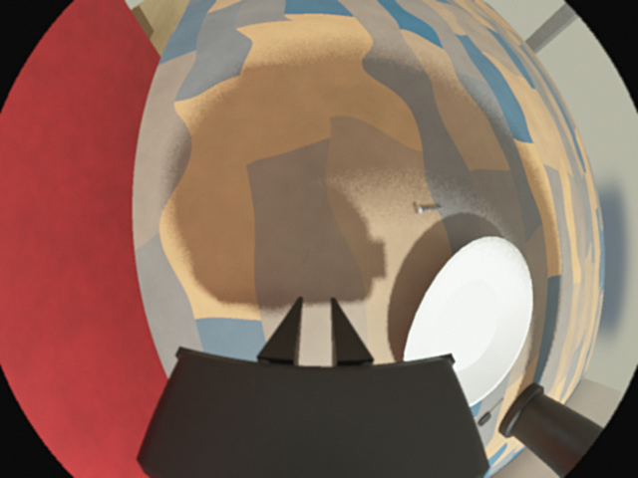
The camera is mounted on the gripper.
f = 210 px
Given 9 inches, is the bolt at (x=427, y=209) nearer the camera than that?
yes

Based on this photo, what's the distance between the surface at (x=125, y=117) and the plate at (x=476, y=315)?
about 28.8 inches

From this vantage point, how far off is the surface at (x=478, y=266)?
about 4.9 inches

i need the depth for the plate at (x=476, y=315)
about 5.1 inches

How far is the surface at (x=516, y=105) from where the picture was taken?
about 6.2 inches

